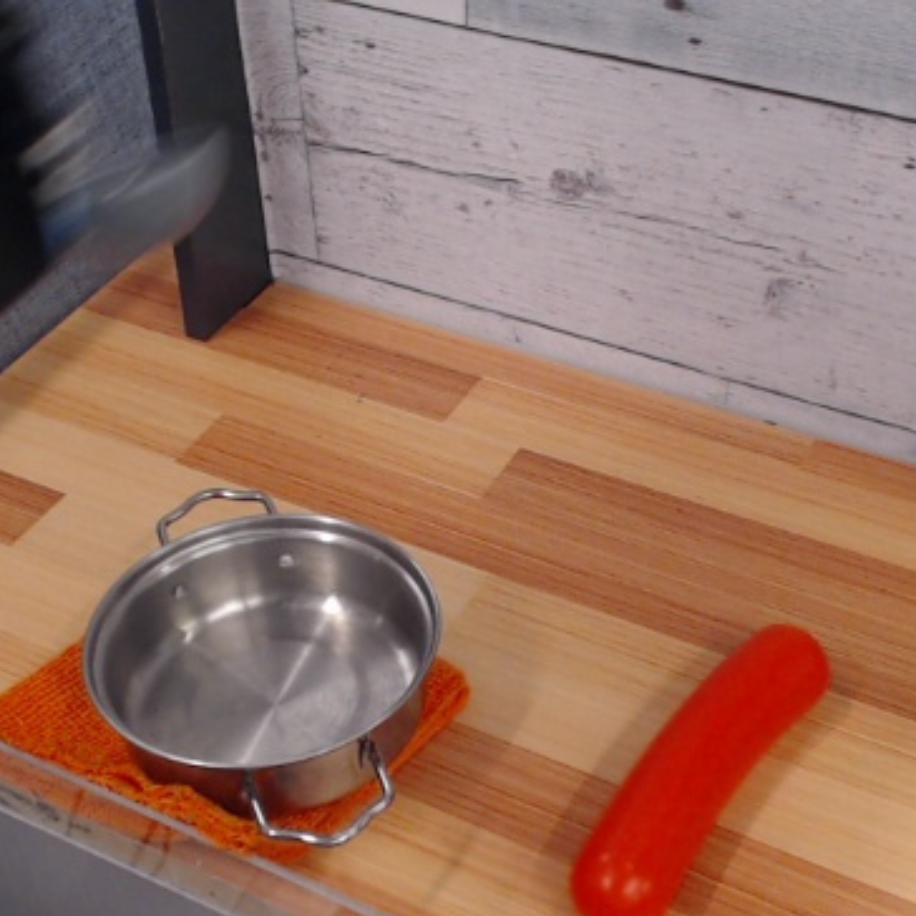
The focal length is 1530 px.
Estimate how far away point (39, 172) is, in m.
0.28
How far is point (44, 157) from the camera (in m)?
0.27
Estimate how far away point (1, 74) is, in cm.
26.4
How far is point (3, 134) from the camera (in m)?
0.27
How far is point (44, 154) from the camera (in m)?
0.27
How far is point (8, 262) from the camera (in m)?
0.31
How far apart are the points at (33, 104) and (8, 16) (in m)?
0.01
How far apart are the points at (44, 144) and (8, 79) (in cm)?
1.3
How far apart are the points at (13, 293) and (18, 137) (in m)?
0.05
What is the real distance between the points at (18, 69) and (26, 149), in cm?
1.5
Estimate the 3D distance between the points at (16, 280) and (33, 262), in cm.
0.6
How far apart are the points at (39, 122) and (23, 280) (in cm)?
5.3
